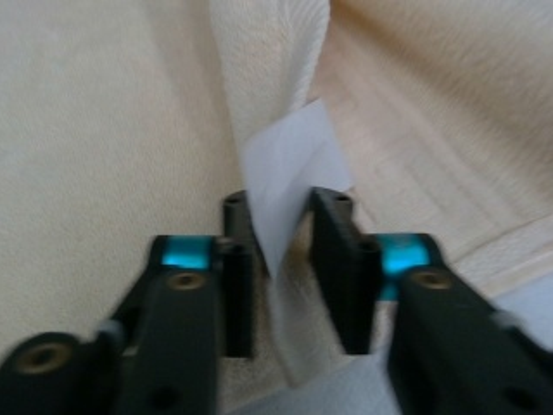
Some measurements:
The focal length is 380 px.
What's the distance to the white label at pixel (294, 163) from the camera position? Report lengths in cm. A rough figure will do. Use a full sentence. From the viewpoint of this photo, the white label at pixel (294, 163) is 11 centimetres away.
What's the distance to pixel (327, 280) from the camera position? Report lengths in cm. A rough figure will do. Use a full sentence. From the viewpoint of this photo, pixel (327, 280) is 9 centimetres away.
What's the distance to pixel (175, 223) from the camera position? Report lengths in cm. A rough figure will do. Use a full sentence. From the viewpoint of this photo, pixel (175, 223) is 13 centimetres away.
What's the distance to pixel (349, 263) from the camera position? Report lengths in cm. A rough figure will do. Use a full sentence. From the viewpoint of this photo, pixel (349, 263) is 8 centimetres away.
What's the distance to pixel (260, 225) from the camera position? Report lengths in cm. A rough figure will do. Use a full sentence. From the viewpoint of this photo, pixel (260, 225) is 10 centimetres away.
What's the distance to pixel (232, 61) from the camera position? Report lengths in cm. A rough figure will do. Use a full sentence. From the viewpoint of this photo, pixel (232, 61) is 13 centimetres away.
